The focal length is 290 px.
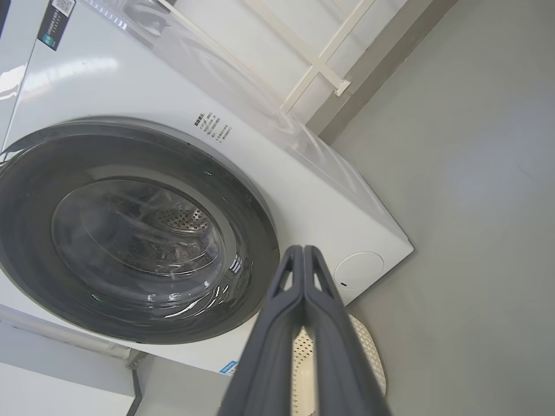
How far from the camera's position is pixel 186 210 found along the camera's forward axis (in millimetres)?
484

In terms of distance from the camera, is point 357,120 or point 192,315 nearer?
point 192,315

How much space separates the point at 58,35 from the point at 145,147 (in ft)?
0.518

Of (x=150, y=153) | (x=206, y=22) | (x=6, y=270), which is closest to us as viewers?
(x=150, y=153)

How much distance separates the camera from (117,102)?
374 millimetres

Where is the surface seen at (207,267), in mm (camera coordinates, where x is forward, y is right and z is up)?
(549, -131, -113)

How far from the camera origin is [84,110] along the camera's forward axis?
0.377 m

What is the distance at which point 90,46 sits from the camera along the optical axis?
34.0 cm

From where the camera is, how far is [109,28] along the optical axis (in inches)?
13.05

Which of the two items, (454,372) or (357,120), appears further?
(357,120)

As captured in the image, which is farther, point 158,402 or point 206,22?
point 158,402

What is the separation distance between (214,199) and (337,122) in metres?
0.768

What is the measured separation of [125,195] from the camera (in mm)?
456

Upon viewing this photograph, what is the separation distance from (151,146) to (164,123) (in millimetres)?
46

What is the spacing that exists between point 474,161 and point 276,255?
1.428 feet

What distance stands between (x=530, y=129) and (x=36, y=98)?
30.07 inches

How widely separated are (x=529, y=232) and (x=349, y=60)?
0.951m

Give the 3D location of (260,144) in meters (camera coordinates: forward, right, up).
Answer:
(0.409, -0.024, 0.091)

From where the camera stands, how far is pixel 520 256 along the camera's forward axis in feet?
1.278

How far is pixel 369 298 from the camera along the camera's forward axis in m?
0.594

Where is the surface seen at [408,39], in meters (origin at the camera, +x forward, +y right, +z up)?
(0.976, 0.469, 0.602)

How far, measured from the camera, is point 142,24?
39.4 cm

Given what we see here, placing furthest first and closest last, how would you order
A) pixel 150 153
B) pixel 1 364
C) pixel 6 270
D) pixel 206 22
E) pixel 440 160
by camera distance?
pixel 1 364, pixel 206 22, pixel 440 160, pixel 6 270, pixel 150 153
